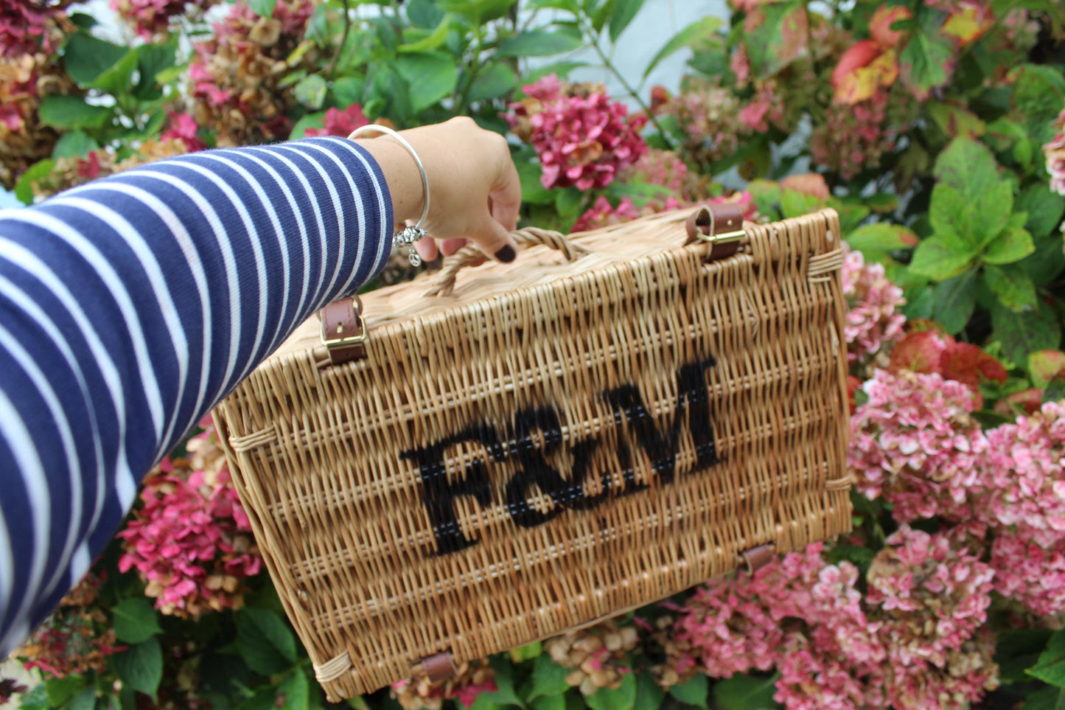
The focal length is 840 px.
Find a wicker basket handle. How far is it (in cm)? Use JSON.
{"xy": [521, 240], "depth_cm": 53.5}
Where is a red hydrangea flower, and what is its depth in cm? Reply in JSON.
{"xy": [191, 537], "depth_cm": 59.4}
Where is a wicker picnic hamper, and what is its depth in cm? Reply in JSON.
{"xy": [547, 439], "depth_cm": 47.3}
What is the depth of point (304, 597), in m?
0.471
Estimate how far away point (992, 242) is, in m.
0.676
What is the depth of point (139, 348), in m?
0.263
